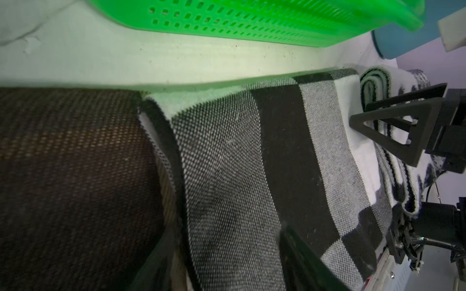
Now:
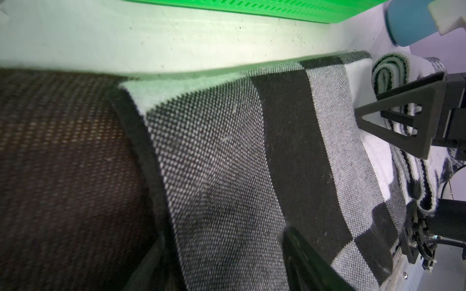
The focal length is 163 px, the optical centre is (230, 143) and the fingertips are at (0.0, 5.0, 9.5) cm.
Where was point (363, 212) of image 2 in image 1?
[350, 213]
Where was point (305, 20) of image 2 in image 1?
[296, 45]
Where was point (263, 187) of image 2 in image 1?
[259, 185]
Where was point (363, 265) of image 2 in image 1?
[349, 261]
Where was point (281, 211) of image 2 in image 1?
[274, 207]
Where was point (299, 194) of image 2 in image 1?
[291, 193]
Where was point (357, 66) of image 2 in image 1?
[345, 81]
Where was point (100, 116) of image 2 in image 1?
[119, 124]
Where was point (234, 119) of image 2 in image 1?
[236, 125]
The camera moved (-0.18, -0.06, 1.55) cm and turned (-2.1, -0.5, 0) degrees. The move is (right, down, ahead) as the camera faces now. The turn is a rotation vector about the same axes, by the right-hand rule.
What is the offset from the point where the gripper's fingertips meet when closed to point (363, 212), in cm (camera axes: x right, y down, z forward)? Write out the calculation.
In image 1: (350, 213)
Lens distortion: small, but non-square pixels can throw off triangulation
Depth by eye ≈ 18.0 cm
Right of the camera ≈ 14.7 cm
Down from the camera ≈ 7.2 cm
From the fingertips = (right, down, depth) − fingertips = (14.7, 7.2, 18.0) − (0.0, 5.0, 9.5) = (14.7, 2.2, 8.5) cm
Is that point where the fingertips would close? no
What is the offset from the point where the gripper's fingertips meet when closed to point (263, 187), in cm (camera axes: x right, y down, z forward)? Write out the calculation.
In image 1: (259, 185)
Lens distortion: small
With the camera's turn undone = (259, 185) rotated by (2.1, 0.5, 0) degrees = (260, 179)
Disparity in y = 179 − 187 = -8 px, too small to triangulate
Depth by eye ≈ 11.7 cm
Right of the camera ≈ 2.4 cm
Down from the camera ≈ 3.0 cm
From the fingertips = (right, down, depth) − fingertips = (2.4, 3.0, 11.7) − (0.0, 5.0, 9.5) = (2.4, -2.0, 2.2) cm
Is that point where the fingertips would close? no
